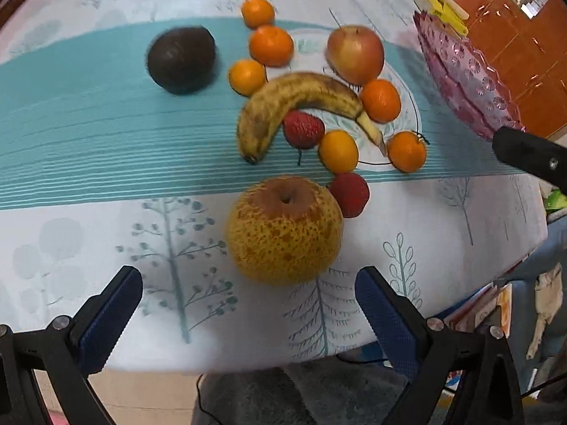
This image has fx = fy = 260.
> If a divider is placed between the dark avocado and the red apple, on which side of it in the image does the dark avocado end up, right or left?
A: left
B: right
A
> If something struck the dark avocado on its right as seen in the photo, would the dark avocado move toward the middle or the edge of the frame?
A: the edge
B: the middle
A
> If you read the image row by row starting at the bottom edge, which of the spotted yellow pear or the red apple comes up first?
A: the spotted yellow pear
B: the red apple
A
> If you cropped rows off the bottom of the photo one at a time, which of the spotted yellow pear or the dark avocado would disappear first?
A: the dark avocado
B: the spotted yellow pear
B
